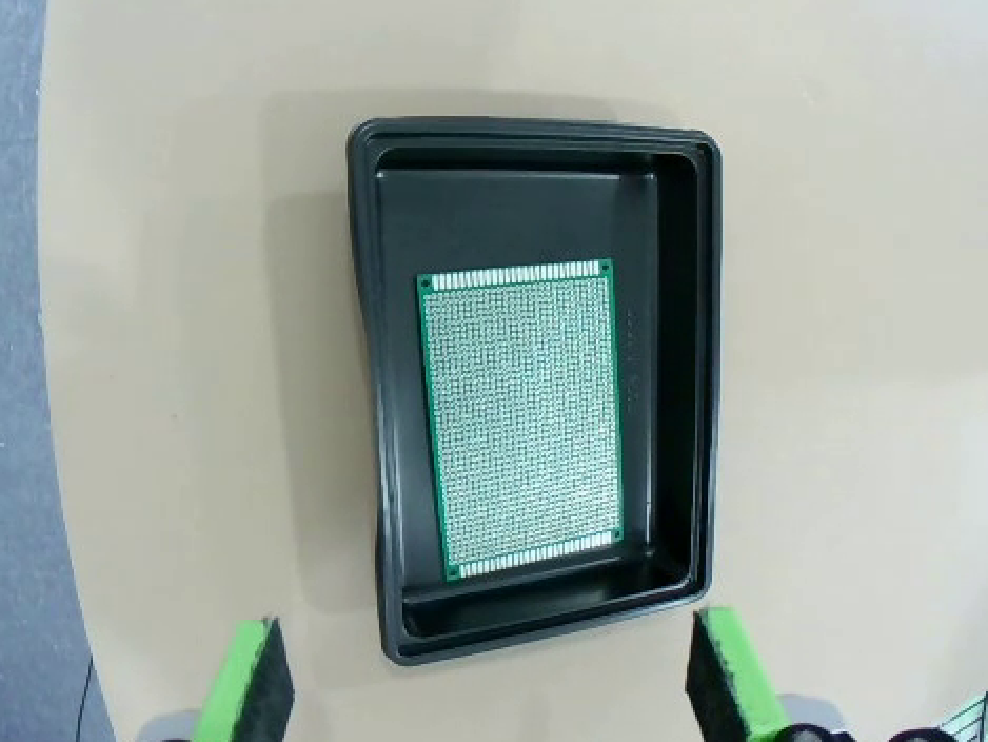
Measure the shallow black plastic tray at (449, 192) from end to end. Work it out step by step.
Actual span ≈ 18.8 cm
Edge pixels: (534, 121), (534, 637)
Span in pixels = 637 - 121 = 516 px
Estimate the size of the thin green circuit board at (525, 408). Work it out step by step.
Actual span ≈ 11.8 cm
Edge pixels: (514, 268), (538, 560)
Span in pixels = √((538 - 514)² + (560 - 268)²) = 293 px
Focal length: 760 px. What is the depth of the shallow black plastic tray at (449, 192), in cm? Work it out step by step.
Depth = focal length · actual span / span in pixels = 760 · 18.8 / 516 = 27.7 cm
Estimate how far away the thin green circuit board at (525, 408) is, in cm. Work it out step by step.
Depth = focal length · actual span / span in pixels = 760 · 11.8 / 293 = 30.6 cm
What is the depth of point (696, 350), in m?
0.288
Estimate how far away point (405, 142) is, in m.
0.232
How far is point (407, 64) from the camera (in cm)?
25.8
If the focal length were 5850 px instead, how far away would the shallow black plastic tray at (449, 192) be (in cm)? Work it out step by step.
Depth = focal length · actual span / span in pixels = 5850 · 18.8 / 516 = 213.1 cm
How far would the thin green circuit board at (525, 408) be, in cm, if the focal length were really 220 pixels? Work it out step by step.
Depth = focal length · actual span / span in pixels = 220 · 11.8 / 293 = 8.9 cm
